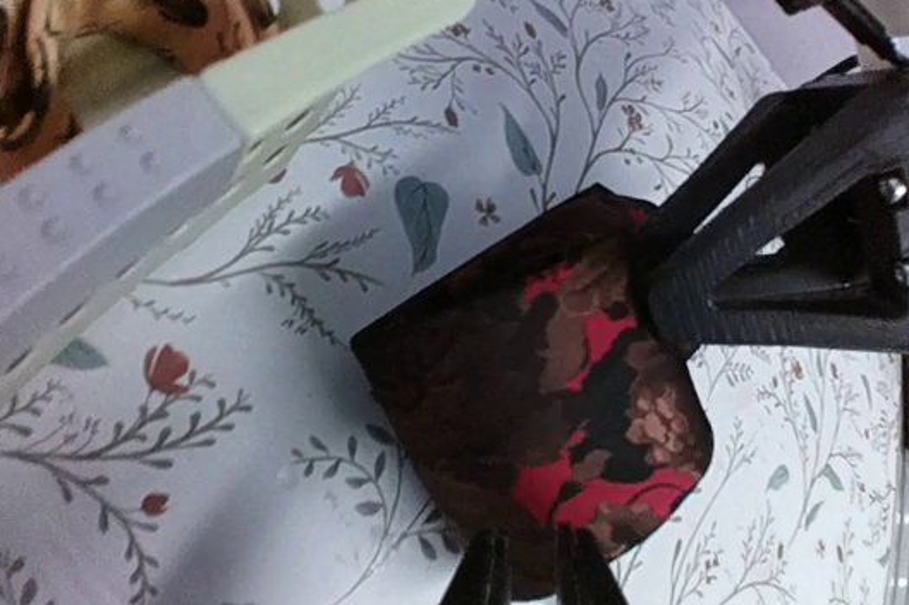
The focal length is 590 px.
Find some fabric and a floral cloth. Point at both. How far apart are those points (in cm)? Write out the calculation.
Fabric: pixel (540, 409), depth ≈ 12.0 cm
Floral cloth: pixel (212, 511), depth ≈ 10.8 cm
Gap across the image ≈ 7.6 cm
Depth gap = 12.0 - 10.8 = 1.2 cm
Distance = √(gap across the image² + depth gap²) = √(7.6² + 1.2²) = 7.7 cm
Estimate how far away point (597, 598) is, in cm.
6.9
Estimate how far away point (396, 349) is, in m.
0.125
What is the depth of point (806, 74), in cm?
52.4
